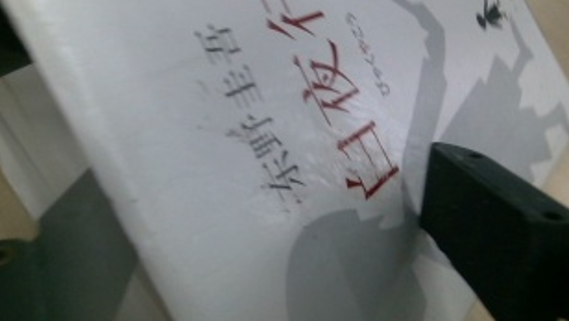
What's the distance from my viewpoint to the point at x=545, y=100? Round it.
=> 0.17m.
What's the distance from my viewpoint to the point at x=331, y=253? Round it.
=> 0.09m.
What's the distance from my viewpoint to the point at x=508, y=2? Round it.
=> 0.16m.
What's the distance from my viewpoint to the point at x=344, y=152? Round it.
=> 0.10m.
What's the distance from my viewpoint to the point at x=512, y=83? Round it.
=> 0.15m.
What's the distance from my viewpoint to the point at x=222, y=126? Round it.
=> 0.08m.
